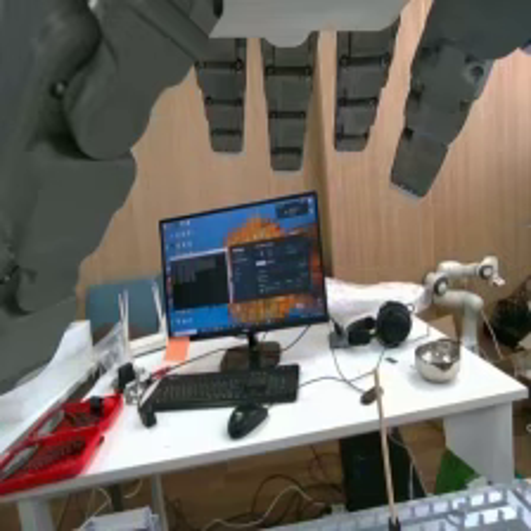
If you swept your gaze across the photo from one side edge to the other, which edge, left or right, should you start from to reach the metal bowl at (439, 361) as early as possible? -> right
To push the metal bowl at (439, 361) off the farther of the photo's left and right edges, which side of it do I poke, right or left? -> right
